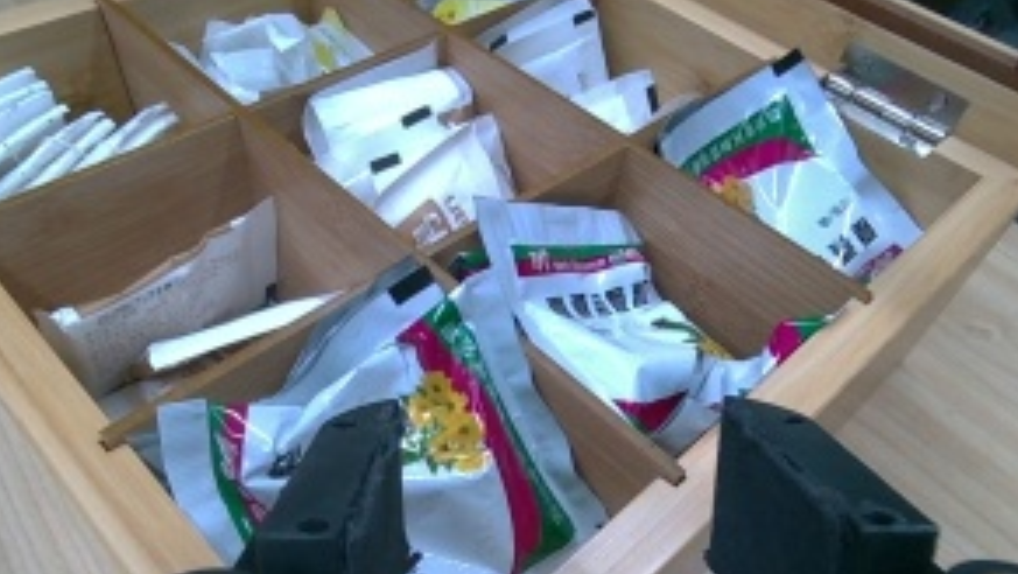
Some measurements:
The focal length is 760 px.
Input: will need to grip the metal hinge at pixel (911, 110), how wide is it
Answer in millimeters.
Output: 19
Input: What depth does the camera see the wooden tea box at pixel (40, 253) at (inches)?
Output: 6.8
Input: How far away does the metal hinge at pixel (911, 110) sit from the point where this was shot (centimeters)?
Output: 21.5
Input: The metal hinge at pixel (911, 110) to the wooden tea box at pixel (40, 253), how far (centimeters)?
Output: 23.1
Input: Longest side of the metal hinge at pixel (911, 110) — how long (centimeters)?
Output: 3.6
